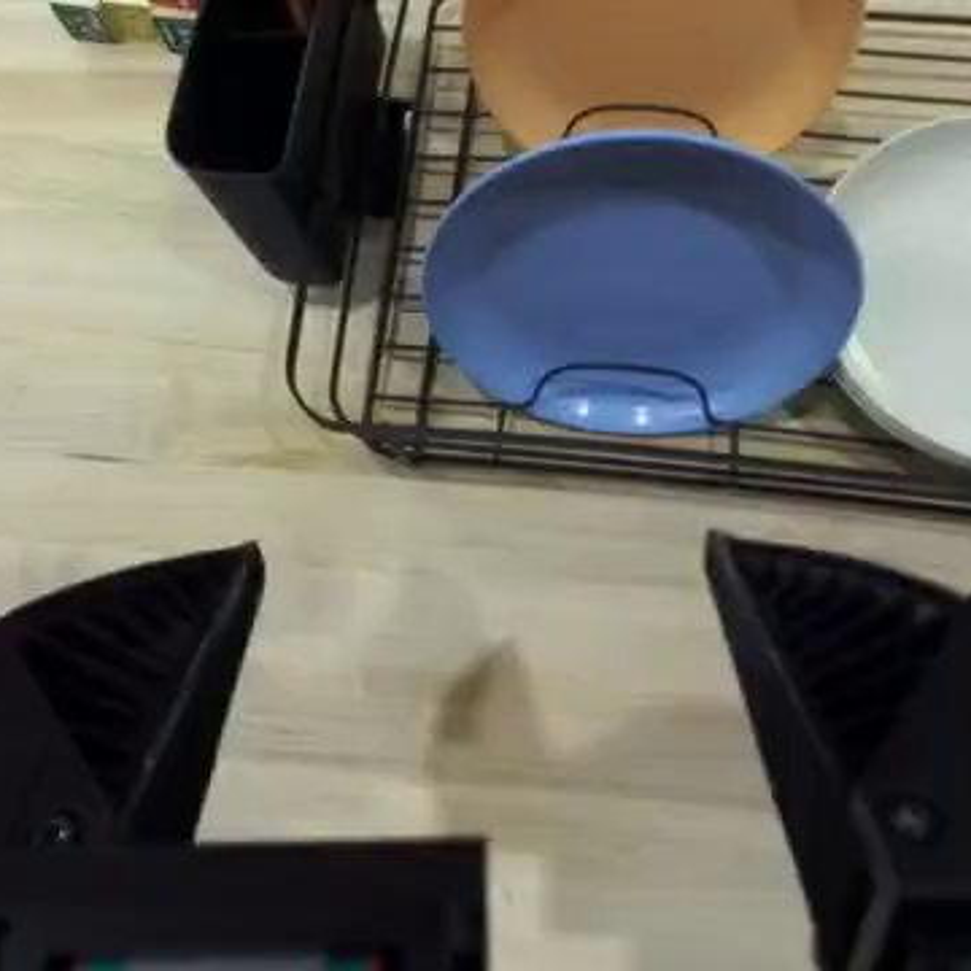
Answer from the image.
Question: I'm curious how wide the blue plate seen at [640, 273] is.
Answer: The blue plate seen at [640, 273] measures 0.172 m across.

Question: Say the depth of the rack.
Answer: From where the picture was taken, the rack is about 0.535 m away.

